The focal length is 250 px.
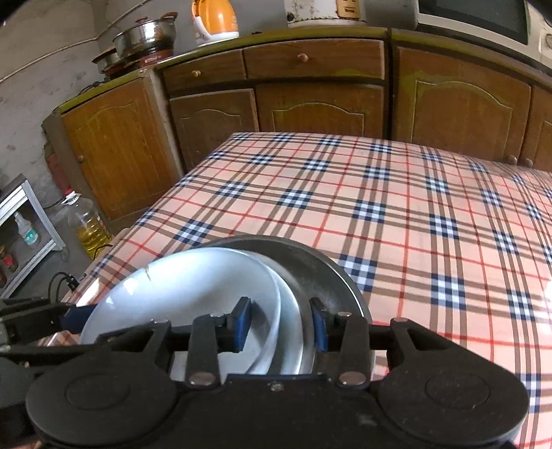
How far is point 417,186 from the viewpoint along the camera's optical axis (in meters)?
0.332

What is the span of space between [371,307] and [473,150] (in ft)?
1.859

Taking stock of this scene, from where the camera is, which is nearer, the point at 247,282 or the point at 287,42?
the point at 247,282

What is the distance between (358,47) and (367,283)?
0.536 m

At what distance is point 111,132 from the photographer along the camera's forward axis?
76.5cm

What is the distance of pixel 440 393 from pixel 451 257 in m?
0.245

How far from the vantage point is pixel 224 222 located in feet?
1.062

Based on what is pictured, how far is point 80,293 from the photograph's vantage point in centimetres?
24.4

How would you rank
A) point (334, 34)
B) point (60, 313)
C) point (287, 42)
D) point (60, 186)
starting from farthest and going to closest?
point (60, 186) > point (287, 42) > point (334, 34) > point (60, 313)

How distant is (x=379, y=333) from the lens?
87 mm

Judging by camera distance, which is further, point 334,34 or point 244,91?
point 244,91

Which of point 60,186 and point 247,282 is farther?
point 60,186

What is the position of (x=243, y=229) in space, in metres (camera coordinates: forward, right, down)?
(0.309, -0.040, -0.015)

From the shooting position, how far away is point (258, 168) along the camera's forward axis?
1.363 feet

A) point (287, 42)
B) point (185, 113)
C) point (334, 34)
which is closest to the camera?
point (334, 34)

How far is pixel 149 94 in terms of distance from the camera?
29.29 inches

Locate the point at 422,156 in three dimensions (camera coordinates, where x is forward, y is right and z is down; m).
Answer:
(0.397, 0.266, -0.156)

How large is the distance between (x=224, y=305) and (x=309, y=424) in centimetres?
13.0

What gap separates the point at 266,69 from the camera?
57.4cm

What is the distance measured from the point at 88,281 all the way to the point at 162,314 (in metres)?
0.183

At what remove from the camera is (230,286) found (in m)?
0.166

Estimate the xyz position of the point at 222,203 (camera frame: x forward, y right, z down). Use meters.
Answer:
(0.352, -0.075, -0.053)

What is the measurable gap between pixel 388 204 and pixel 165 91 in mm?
890
